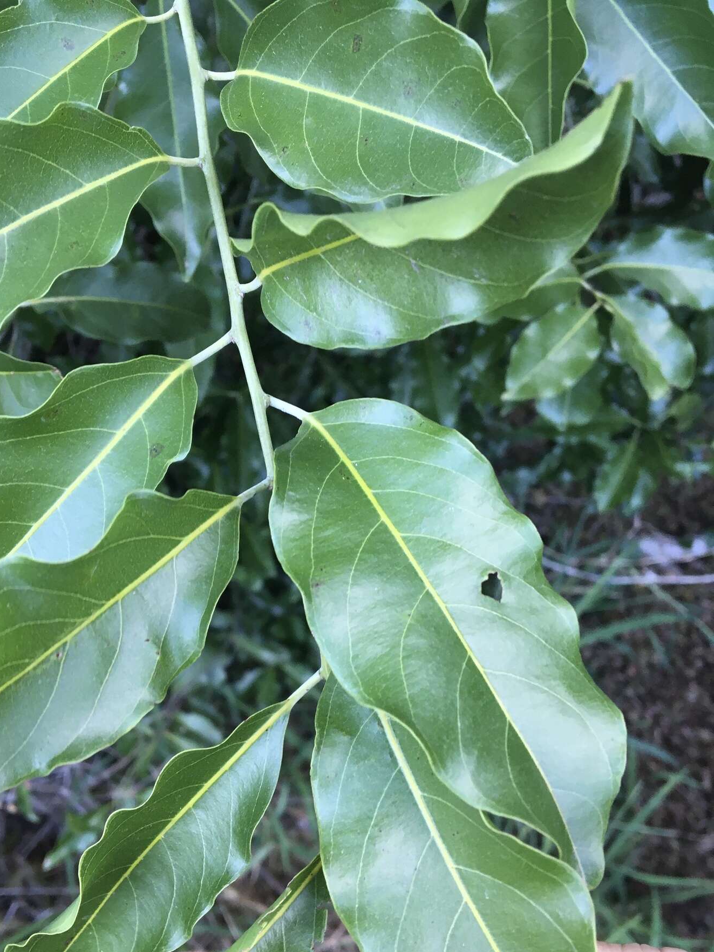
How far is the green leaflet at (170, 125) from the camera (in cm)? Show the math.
Endpoints: (147, 25), (187, 278)
Real span ~ 7.8 cm
Apparent span = sqrt((187 - 147)**2 + (278 - 25)**2) = 256 px
Focal length ~ 910 px
Distance from the camera = focal length * real span / apparent span = 910 * 7.8 / 256 = 27.7 cm
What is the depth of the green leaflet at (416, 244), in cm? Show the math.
Endpoints: (246, 257), (632, 127)
Real span ~ 8.1 cm
Apparent span = sqrt((632 - 246)**2 + (257 - 127)**2) = 407 px
Distance from the camera = focal length * real span / apparent span = 910 * 8.1 / 407 = 18.1 cm
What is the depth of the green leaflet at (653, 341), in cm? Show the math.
Endpoints: (616, 295), (682, 389)
Real span ~ 4.3 cm
Apparent span = sqrt((682 - 616)**2 + (389 - 295)**2) = 115 px
Distance from the camera = focal length * real span / apparent span = 910 * 4.3 / 115 = 34.0 cm
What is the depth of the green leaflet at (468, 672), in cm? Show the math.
Endpoints: (368, 398), (593, 886)
Real span ~ 11.4 cm
Apparent span = sqrt((593 - 368)**2 + (886 - 398)**2) = 537 px
Distance from the camera = focal length * real span / apparent span = 910 * 11.4 / 537 = 19.3 cm
